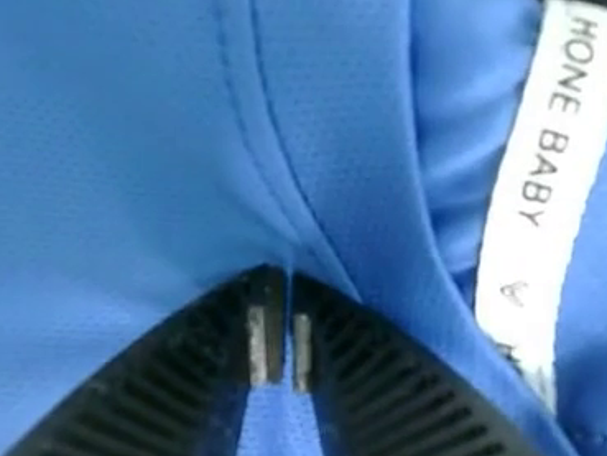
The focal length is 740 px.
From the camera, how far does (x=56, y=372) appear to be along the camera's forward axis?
131mm

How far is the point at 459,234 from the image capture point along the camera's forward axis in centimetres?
11.7

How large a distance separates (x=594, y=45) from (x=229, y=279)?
0.222 ft

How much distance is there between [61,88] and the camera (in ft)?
0.384

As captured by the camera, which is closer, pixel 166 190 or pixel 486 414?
pixel 486 414

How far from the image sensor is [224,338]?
11.1 centimetres

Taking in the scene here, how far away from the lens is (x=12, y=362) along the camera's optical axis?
131 mm

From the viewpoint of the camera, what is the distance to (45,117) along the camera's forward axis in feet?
0.391

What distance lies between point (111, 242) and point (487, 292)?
2.44 inches

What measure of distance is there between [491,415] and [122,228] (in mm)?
66

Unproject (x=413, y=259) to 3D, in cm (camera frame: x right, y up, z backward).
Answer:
(1.7, -0.5, -11.7)

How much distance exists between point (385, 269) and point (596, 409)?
41mm

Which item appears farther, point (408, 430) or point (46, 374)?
point (46, 374)

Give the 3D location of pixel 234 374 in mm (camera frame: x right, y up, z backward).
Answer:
(-10, -21, -110)

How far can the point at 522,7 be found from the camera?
10.8 centimetres

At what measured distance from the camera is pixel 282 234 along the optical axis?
0.124 metres
